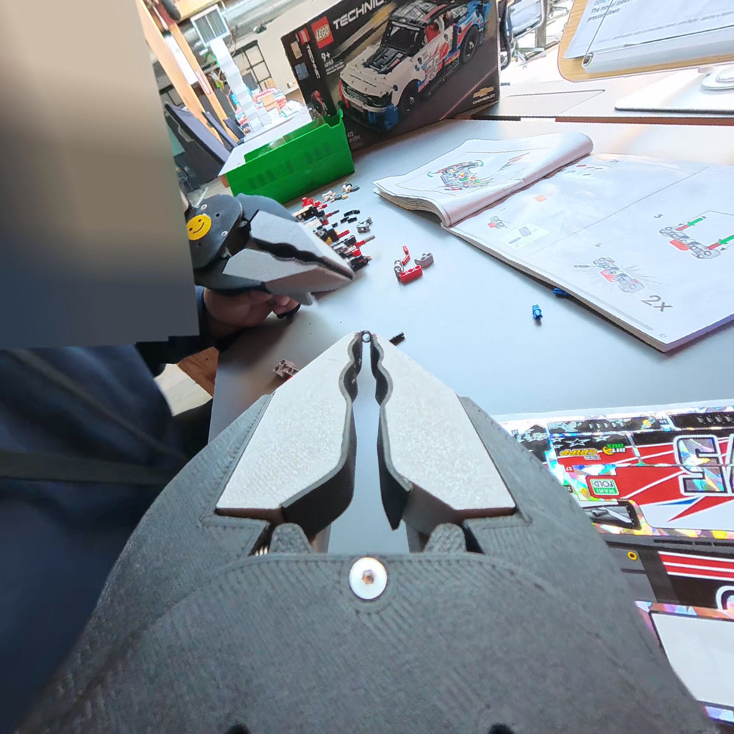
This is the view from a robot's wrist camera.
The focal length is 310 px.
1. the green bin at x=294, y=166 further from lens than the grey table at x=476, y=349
yes
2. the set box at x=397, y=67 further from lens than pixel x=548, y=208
yes
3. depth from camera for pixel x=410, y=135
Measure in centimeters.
around 75.7 centimeters
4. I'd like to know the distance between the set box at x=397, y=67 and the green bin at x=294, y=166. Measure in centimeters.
around 33.4 centimeters
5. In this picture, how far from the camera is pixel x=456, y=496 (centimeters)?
around 6.7 centimeters
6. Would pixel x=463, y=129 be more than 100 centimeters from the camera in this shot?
no
